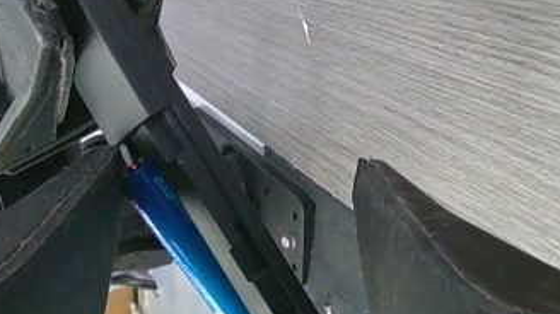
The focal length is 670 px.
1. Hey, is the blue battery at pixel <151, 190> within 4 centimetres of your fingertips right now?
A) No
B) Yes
B)
